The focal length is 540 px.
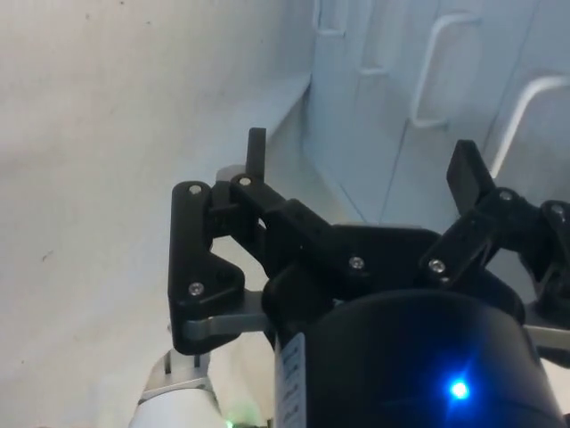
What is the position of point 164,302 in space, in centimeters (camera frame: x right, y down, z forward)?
(-14.5, 9.4, 64.2)

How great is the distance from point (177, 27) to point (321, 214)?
271 millimetres

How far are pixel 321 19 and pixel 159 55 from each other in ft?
0.467

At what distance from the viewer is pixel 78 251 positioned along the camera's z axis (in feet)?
1.848

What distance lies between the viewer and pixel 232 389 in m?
0.743

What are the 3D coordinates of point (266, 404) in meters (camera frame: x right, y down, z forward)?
(-0.032, 0.288, 0.867)

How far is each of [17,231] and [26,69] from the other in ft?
0.542

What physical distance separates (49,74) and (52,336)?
317mm

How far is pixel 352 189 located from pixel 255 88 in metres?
0.136

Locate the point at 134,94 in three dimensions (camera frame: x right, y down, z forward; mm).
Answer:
(-134, -114, 480)

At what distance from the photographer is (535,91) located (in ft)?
0.769

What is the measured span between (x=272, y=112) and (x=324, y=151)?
0.062 meters

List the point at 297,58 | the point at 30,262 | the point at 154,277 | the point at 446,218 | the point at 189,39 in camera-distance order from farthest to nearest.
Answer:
the point at 154,277 → the point at 30,262 → the point at 297,58 → the point at 189,39 → the point at 446,218

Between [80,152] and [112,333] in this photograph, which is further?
[112,333]

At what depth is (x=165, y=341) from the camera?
2.239ft

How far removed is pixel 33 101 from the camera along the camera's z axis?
0.454 metres

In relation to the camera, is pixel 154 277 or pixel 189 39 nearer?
pixel 189 39

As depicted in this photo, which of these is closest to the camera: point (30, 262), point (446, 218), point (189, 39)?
point (446, 218)

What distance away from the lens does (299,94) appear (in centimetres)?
52.1

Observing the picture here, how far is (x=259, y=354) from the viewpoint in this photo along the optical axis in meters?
0.782

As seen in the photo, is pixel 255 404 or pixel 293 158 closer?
pixel 293 158

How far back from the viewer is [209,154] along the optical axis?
1.762 ft

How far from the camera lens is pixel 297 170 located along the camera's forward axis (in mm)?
588
